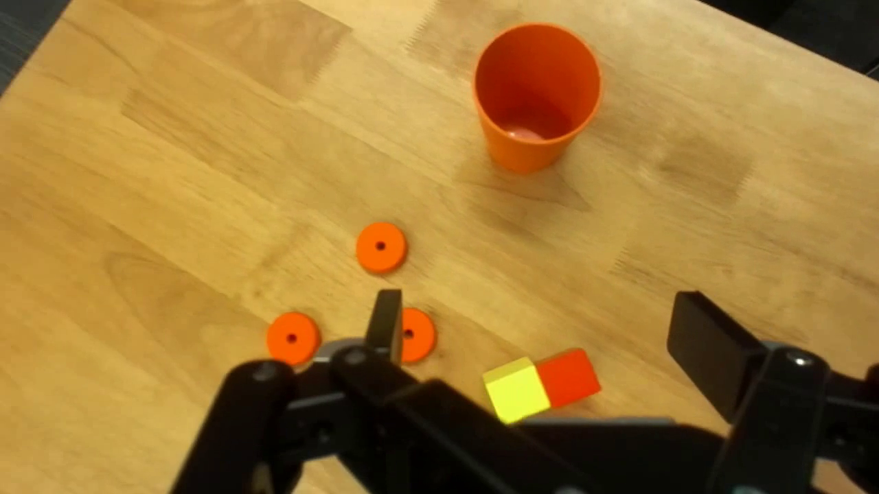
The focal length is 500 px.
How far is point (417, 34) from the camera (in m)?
0.398
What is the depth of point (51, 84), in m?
0.410
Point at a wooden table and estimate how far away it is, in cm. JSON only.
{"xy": [206, 206], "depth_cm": 38.4}
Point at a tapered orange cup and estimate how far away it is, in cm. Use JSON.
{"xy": [522, 155], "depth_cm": 31.6}
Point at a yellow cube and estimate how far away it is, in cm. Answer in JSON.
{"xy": [516, 391], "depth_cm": 32.2}
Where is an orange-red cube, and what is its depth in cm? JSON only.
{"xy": [568, 377], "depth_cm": 31.9}
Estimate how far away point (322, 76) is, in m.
0.396
